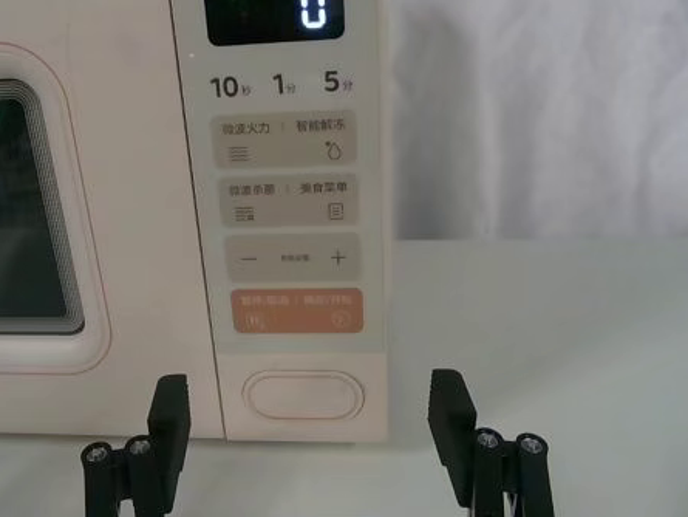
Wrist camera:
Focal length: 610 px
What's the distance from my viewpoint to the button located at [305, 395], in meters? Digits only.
0.288
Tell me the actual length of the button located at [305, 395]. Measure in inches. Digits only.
2.3
